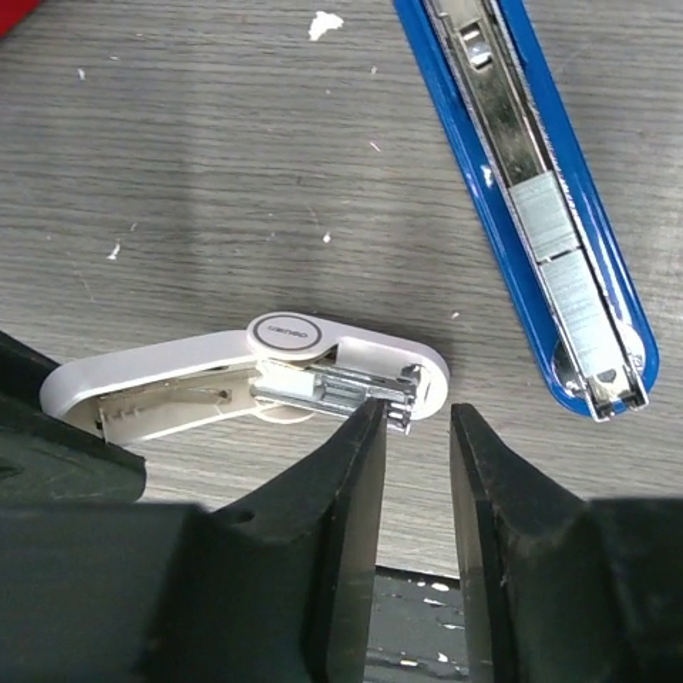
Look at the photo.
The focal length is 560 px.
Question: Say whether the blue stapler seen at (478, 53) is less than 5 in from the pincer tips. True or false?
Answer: true

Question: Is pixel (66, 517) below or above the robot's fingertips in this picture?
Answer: below

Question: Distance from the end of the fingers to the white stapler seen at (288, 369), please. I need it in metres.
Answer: 0.047 m

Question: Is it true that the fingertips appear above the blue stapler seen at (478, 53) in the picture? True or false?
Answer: false

